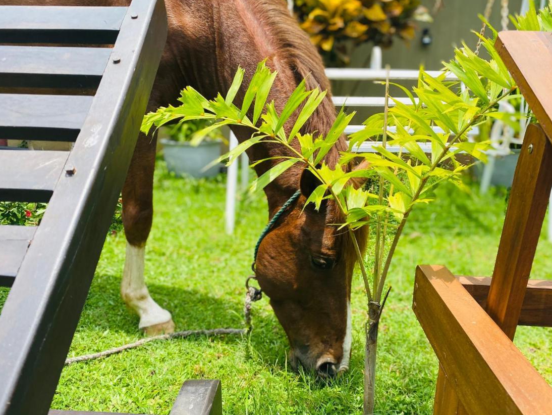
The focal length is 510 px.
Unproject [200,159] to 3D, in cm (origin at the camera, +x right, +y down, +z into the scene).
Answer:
(-89, -56, 597)

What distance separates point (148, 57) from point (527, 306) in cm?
127

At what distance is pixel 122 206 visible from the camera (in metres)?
2.72

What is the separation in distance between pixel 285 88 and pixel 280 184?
1.36 feet

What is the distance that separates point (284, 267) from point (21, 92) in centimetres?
170

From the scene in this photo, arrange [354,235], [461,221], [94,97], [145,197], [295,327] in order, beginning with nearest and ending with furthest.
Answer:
[94,97], [354,235], [295,327], [145,197], [461,221]

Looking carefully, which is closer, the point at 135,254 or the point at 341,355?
the point at 341,355

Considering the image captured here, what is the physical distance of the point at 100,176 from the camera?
954mm

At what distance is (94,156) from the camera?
96cm

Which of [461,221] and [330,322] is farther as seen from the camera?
[461,221]

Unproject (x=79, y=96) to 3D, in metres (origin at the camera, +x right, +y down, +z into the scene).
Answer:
(-0.43, -0.24, 1.10)

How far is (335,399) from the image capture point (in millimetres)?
2041

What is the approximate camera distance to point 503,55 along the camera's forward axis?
1.18 m

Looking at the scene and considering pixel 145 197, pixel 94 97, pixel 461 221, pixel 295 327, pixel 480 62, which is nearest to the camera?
pixel 94 97

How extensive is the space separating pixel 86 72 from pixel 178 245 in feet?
9.73

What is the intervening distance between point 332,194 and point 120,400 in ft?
3.87

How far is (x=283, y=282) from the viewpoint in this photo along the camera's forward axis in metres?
2.19

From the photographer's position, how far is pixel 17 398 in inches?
29.5

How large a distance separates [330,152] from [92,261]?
1268 mm

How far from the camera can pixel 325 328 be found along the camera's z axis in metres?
2.17

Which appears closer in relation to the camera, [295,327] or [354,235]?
[354,235]

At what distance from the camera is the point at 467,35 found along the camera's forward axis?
6316 mm

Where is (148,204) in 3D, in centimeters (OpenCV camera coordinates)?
(-68, -1, 271)
